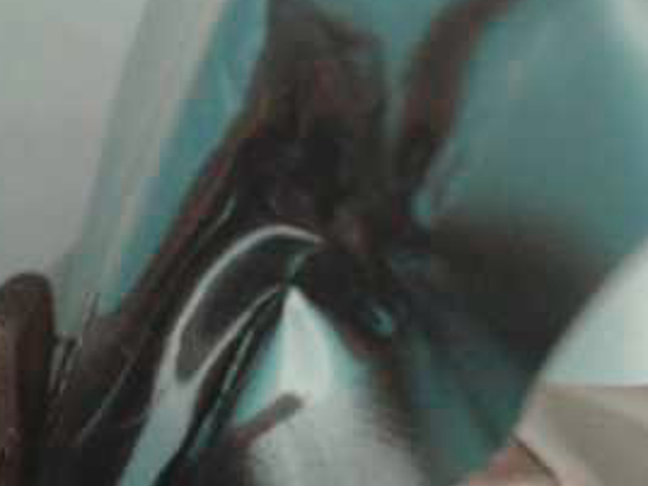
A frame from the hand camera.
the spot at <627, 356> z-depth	7.2 inches
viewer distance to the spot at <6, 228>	6.6 inches
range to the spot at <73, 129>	6.9 inches
